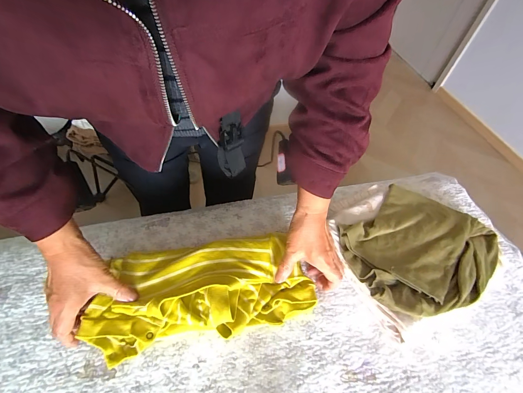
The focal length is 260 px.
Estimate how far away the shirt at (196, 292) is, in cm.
40.2
